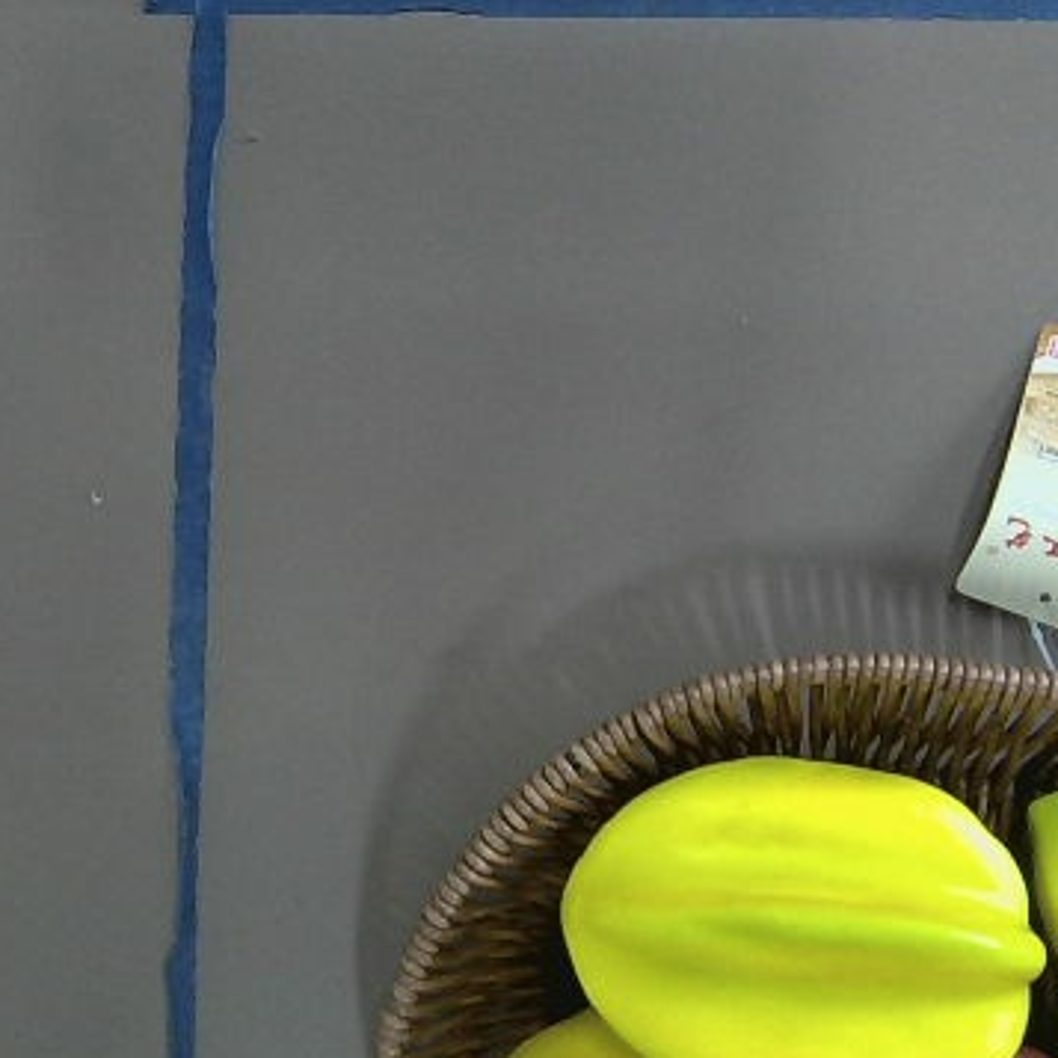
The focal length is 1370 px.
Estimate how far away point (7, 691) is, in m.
0.37
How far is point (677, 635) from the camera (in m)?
0.35
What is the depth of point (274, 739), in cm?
36.1
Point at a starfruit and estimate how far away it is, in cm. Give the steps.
Position in the image: (792, 926)
Edges: (564, 923), (1026, 923)
Size in the image = 1026 - 564 = 462 px
Actual size ≈ 9.9 cm
Depth = focal length · actual size / size in the image = 1370 · 9.9 / 462 = 29.4 cm
